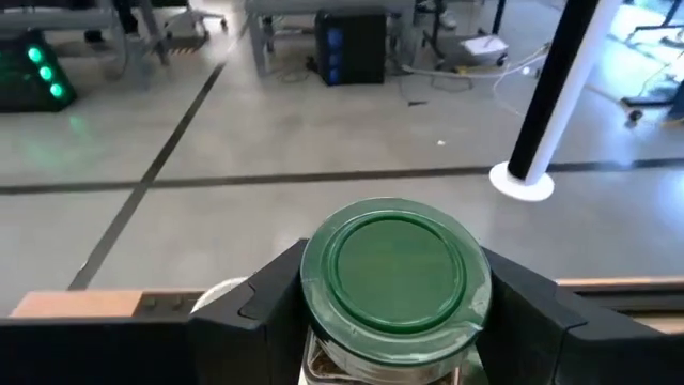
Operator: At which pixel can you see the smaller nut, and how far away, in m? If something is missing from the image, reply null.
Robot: null
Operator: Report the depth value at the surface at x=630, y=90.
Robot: 2.48 m
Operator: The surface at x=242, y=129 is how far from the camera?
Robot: 2.14 m
